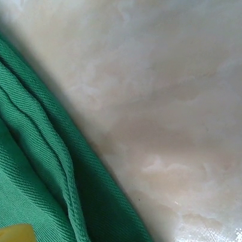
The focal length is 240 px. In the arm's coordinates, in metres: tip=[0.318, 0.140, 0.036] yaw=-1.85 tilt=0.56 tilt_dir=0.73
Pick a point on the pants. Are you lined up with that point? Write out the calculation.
Pants: at (17, 174)
Going straight down, the gripper lands at: (175, 209)
Offset right in the picture ~ -0.090 m
Offset up in the picture ~ 0.012 m
Picture right, in the arm's axes = (cos(yaw), sin(yaw)) = (cos(-1.85), sin(-1.85)) = (-0.276, -0.961)
Picture up, in the arm's axes = (-sin(yaw), cos(yaw)) = (0.961, -0.276)
Move = offset right * picture right + offset up * picture up = -0.090 * (-0.276, -0.961) + 0.012 * (0.961, -0.276) = (0.036, 0.083) m
Goal = tip + move = (0.318, 0.140) + (0.036, 0.083) = (0.354, 0.223) m
Distance to move = sqrt(0.036**2 + 0.083**2) = 0.090 m
Lined up (within 0.02 m)? 0.090 >= 0.02, so no
